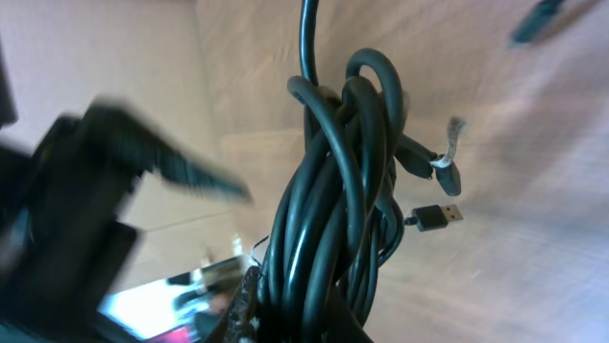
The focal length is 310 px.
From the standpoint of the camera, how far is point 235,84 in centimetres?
68.8

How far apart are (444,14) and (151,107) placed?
0.811 metres

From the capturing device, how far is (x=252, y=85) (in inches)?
23.59

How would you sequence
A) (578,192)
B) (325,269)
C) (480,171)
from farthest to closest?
(480,171)
(578,192)
(325,269)

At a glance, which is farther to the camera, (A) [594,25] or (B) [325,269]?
(A) [594,25]

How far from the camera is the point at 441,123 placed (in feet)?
0.822

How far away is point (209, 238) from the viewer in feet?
3.024

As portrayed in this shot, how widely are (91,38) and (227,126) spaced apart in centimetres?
39.7

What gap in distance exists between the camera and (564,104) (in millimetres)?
178

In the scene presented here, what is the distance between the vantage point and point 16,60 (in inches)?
27.86

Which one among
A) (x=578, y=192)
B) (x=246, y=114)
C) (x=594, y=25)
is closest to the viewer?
(x=594, y=25)

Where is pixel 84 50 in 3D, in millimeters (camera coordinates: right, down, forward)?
(-551, -303, 765)

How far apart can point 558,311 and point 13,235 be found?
0.308 metres

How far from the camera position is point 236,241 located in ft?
3.137

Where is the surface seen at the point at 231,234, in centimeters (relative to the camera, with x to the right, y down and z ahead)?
(-22.4, 19.3, 94.9)

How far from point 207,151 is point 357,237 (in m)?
0.895

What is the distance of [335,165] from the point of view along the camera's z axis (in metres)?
0.082

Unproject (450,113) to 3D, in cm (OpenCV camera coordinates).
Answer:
(11.3, -4.5, 24.2)

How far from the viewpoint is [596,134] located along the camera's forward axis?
169mm

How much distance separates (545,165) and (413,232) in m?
0.134

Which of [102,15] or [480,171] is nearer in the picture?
[480,171]

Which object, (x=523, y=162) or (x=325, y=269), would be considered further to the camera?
(x=523, y=162)

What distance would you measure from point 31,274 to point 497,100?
0.277 m
